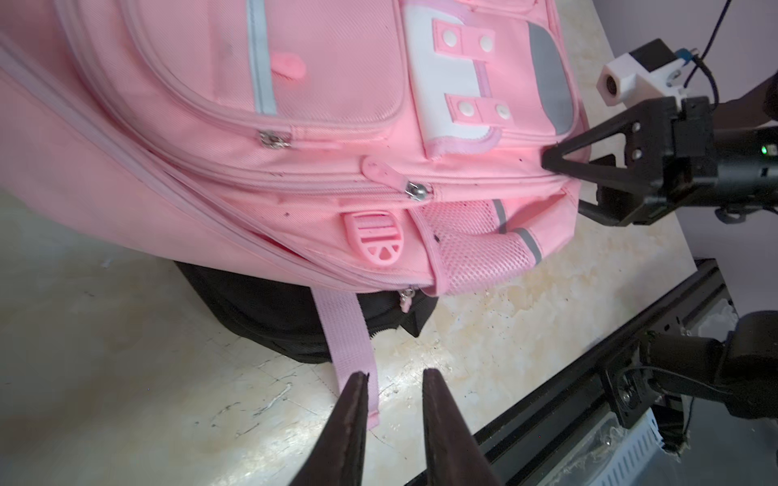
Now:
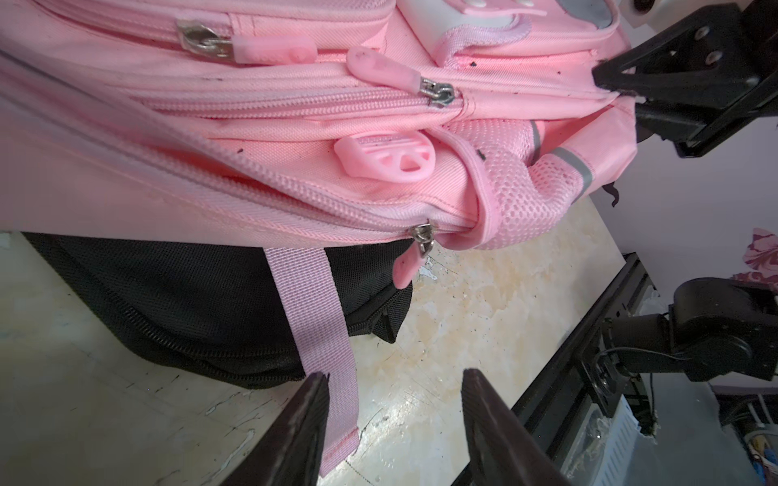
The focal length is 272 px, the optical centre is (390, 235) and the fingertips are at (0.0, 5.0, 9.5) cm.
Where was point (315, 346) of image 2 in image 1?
[343, 346]
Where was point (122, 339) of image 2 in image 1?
[212, 310]
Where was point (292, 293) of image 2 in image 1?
[328, 313]
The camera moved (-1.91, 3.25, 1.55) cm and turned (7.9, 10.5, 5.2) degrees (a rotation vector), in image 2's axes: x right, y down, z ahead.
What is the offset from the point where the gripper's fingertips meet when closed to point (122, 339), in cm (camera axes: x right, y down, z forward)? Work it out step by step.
In image 1: (212, 310)
Lens distortion: small
Corrected for the turn = (212, 310) rotated by (-7.9, -10.5, -5.2) degrees = (127, 391)
Parallax in y = 391 - 339 = 52 px
Pixels from centre = 391 - 235 = 156 px
Depth = (focal length * move down - pixels from centre * move ahead) / parallax = (272 * 3.25 - 156 * 1.55) / 52 = (884 - 241.8) / 52 = 642.2 / 52 = 12.4 cm
Right of the camera: about -12.3 cm
Down from the camera: about 4.5 cm
Offset = (right, down, depth) - fingertips = (-12.3, 4.5, 12.4) - (0.0, 5.0, 9.5) = (-12.3, -0.5, 2.9) cm
Between the fingers? no
